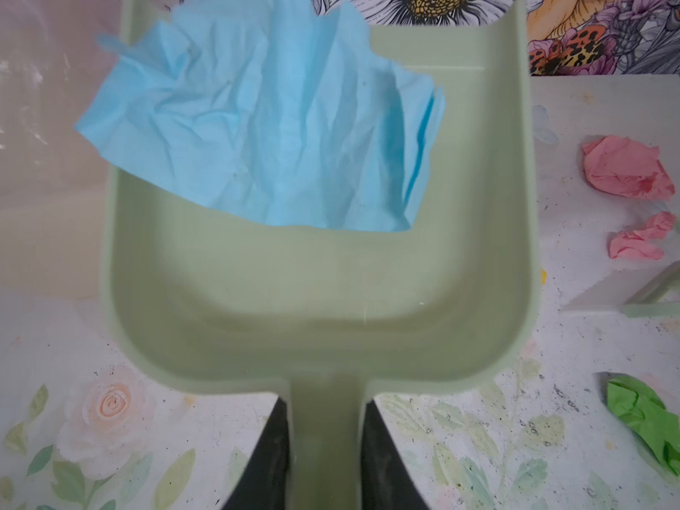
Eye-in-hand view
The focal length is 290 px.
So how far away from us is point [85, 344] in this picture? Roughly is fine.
~13 inches
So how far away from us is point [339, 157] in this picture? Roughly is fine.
~4 inches
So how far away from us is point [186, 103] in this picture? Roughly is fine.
~3 inches
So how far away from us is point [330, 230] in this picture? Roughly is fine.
~4 inches
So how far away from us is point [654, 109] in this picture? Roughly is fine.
~21 inches
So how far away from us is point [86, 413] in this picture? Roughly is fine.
~12 inches
